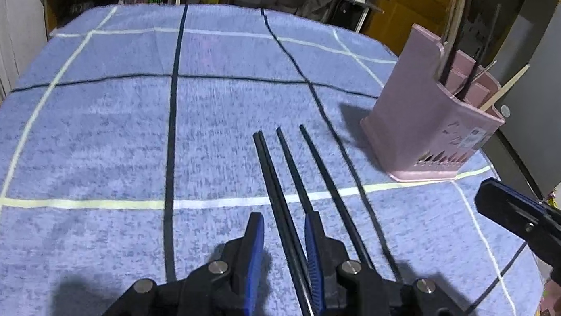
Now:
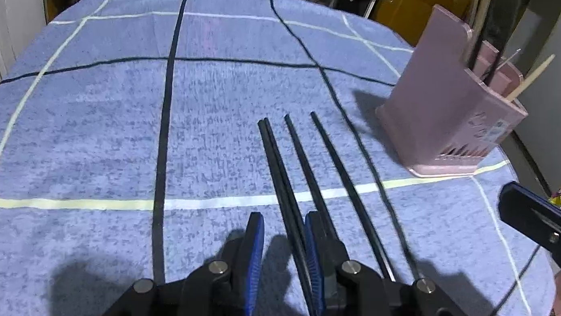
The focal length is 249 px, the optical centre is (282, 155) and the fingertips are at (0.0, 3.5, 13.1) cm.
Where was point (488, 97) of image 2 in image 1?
[460, 108]
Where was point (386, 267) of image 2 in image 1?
[367, 262]
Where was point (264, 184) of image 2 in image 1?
[258, 188]
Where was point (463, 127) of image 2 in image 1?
[437, 136]
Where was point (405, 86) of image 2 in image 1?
[386, 99]
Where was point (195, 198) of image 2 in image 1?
[199, 199]
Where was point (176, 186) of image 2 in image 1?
[183, 188]
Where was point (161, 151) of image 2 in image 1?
[169, 159]
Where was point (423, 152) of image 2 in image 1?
[402, 159]
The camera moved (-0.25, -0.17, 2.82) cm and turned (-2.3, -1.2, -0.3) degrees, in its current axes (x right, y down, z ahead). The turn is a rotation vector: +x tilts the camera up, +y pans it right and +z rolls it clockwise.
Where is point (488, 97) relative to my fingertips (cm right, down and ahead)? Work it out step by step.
Match in image 1: (460, 108)
Lens distortion: too large to triangulate
Depth ≈ 14.1 cm
Right of the camera ≈ 16.1 cm
Down from the camera ≈ -4.6 cm
Offset = (right, down, depth) - fingertips = (16.1, -4.6, 14.1) - (0.0, 3.5, 13.1) = (16.1, -8.1, 1.0) cm
Between the fingers? no
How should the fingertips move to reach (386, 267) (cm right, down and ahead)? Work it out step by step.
Match in image 1: (367, 262)
Lens distortion: too large to triangulate
Depth ≈ 14.5 cm
Right of the camera ≈ 7.0 cm
Down from the camera ≈ 7.5 cm
Offset = (right, down, depth) - fingertips = (7.0, 7.5, 14.5) - (0.0, 3.5, 13.1) = (7.0, 4.0, 1.4) cm
Between the fingers? no
